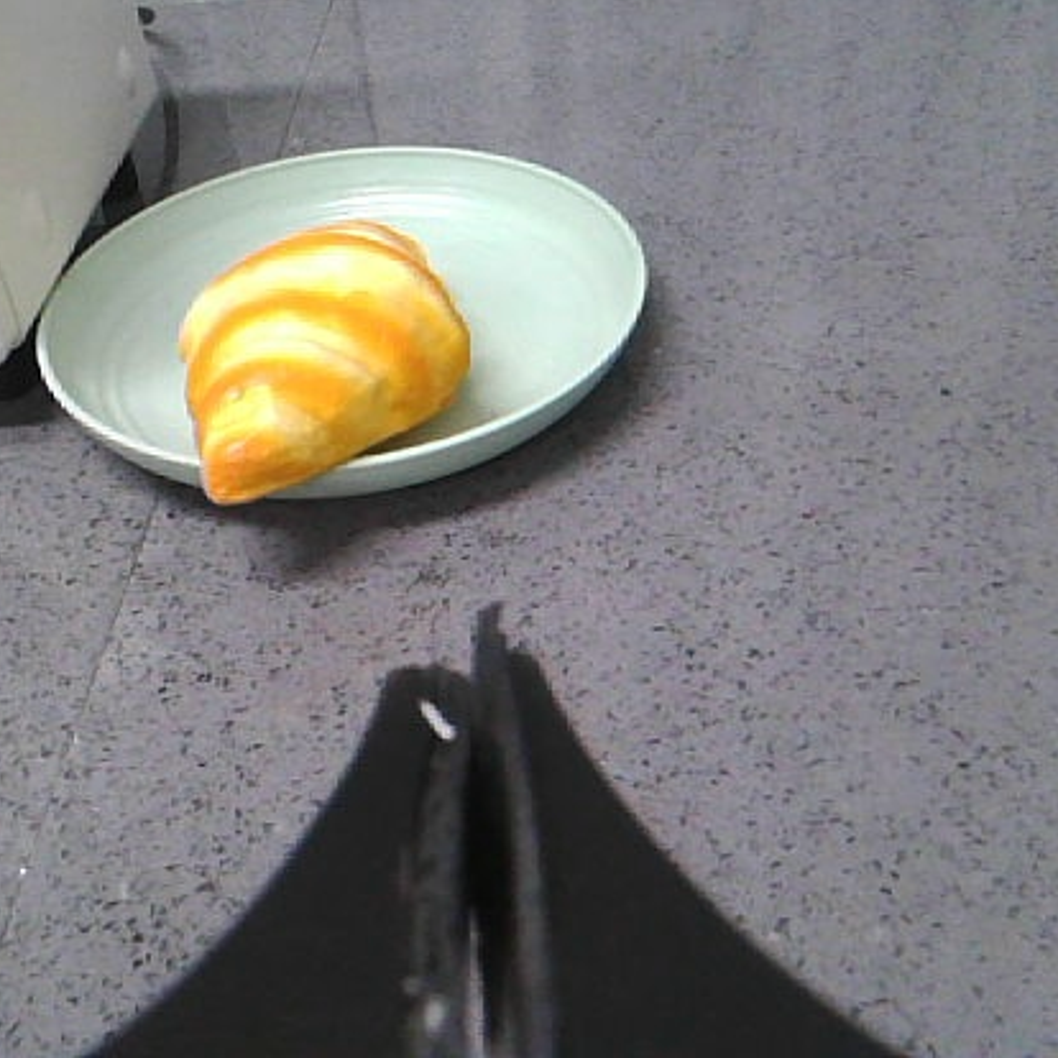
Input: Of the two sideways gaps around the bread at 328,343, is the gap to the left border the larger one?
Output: no
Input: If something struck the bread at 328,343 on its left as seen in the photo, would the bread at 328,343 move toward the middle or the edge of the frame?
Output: the middle
